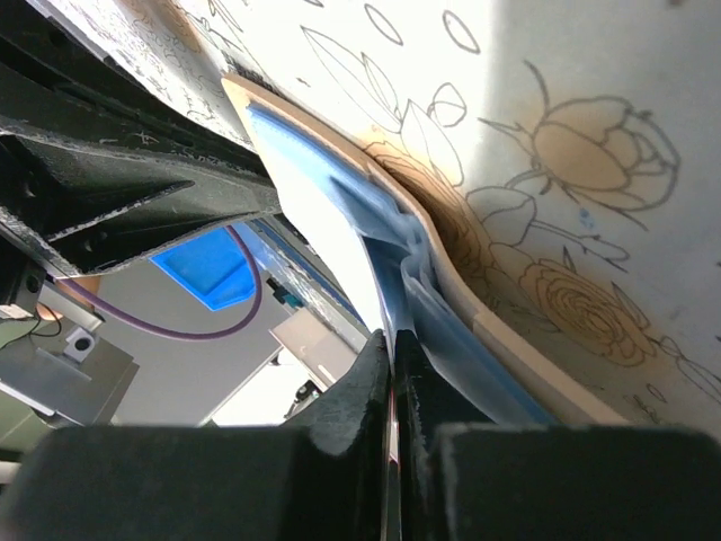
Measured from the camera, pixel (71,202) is 16.9cm away.
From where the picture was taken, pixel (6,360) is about 76.9cm away.
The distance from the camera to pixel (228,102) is 17.9cm.
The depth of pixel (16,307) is 16.7cm.
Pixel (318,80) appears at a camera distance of 10.2cm.
